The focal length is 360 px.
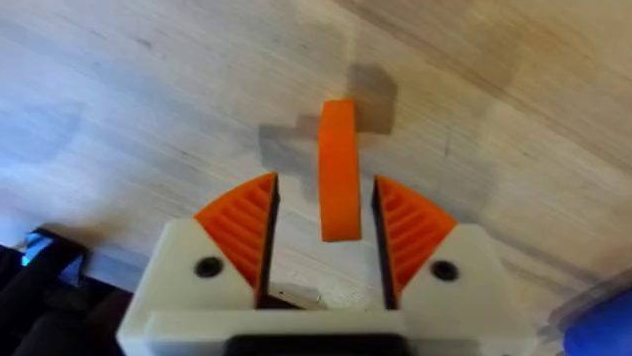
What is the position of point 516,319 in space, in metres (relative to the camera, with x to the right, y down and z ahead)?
(0.067, 0.047, 0.122)

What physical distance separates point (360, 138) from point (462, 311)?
0.465 feet

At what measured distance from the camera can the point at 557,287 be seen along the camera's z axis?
0.308 m

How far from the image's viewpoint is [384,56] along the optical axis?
21.5 cm

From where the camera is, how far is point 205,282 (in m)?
0.139

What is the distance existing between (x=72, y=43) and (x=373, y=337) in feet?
0.792

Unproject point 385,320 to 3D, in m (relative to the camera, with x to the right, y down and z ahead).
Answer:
(0.022, 0.045, 0.115)

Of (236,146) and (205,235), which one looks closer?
(205,235)

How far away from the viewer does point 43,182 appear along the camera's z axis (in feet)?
0.941

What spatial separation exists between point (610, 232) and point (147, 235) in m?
0.367

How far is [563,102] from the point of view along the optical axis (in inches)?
8.71

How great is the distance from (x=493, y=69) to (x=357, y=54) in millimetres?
82

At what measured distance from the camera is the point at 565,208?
0.264 m

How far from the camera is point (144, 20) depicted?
214 mm

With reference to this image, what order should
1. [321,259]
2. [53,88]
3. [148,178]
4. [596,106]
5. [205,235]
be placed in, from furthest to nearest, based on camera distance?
[321,259] → [148,178] → [53,88] → [596,106] → [205,235]

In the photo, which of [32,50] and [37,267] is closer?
[32,50]

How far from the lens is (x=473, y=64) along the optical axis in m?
0.213

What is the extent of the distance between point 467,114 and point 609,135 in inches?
3.66

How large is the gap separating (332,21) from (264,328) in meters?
0.167

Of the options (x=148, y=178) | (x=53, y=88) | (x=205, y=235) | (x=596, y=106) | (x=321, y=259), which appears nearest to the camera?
(x=205, y=235)

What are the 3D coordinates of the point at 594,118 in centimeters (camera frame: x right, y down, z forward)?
(17.5, -3.8, 22.5)

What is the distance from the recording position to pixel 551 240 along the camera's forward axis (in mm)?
281

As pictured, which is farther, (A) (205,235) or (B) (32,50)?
(B) (32,50)
